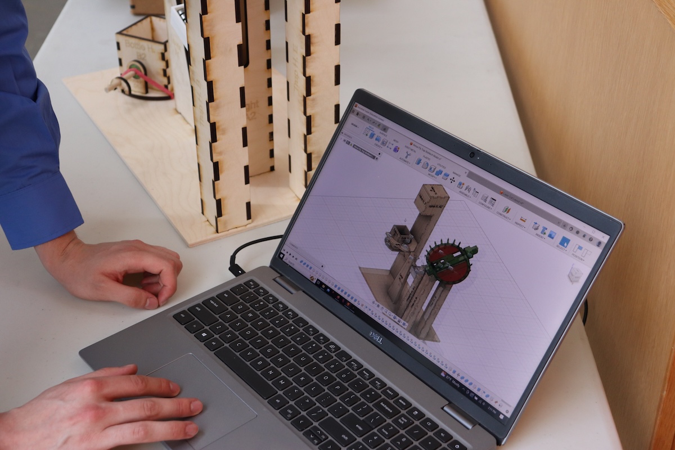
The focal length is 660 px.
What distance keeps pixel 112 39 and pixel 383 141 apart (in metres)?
0.79

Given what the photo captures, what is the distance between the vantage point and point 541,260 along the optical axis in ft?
1.82

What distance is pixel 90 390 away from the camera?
0.55 m

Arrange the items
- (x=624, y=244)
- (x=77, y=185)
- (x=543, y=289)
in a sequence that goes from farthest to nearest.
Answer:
1. (x=77, y=185)
2. (x=624, y=244)
3. (x=543, y=289)

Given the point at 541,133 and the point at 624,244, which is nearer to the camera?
the point at 624,244

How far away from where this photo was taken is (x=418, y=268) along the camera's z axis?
626 mm

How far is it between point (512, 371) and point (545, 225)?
127 millimetres

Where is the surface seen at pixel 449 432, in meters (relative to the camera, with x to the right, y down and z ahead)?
(0.09, 0.18, 0.56)

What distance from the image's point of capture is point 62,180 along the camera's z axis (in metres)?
0.76

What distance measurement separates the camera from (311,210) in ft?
2.34

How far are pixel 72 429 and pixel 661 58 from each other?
1.95 ft

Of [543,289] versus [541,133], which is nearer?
[543,289]

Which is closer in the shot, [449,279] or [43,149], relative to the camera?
[449,279]

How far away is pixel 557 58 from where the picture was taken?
3.08 ft

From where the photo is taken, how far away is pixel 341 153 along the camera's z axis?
70 cm

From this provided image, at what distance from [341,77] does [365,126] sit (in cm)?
49

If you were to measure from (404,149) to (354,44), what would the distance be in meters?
0.67

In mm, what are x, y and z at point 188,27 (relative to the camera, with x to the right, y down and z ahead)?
(-164, -218, 727)

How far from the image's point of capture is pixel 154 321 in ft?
2.20

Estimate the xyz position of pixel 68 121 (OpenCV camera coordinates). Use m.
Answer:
(-0.42, -0.16, 1.02)

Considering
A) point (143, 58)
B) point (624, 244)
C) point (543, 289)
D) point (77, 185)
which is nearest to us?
point (543, 289)

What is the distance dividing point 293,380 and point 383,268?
0.14 m

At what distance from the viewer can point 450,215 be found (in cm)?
61
